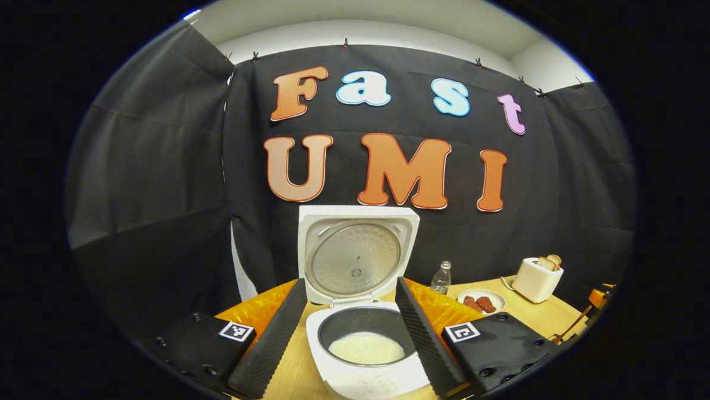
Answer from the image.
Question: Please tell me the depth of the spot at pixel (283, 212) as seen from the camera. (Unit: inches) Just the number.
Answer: 32.7

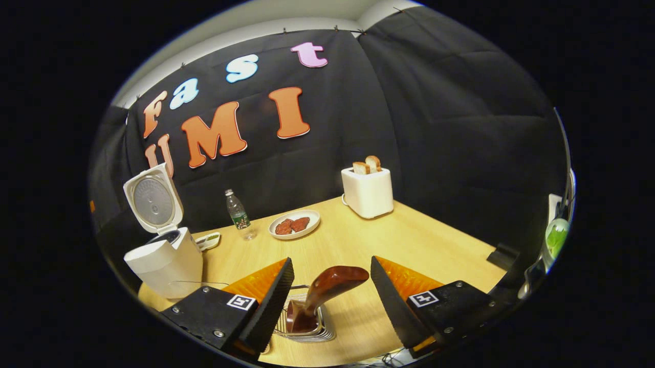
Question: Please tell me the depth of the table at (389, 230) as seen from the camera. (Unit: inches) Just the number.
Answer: 16.7

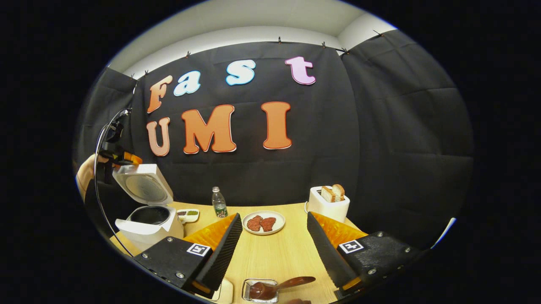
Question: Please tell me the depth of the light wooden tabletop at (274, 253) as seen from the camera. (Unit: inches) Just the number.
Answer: 13.7

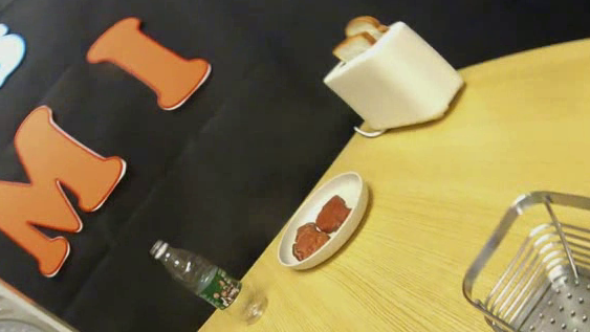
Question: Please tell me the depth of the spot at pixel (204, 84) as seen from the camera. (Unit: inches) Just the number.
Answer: 29.9

